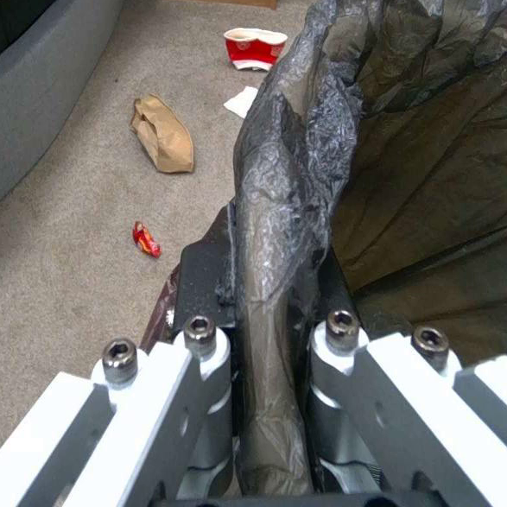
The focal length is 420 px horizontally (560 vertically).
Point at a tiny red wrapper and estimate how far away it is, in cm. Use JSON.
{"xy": [141, 236], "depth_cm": 74.6}
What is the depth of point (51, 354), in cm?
61.4
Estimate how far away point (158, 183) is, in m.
0.84
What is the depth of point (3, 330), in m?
0.63
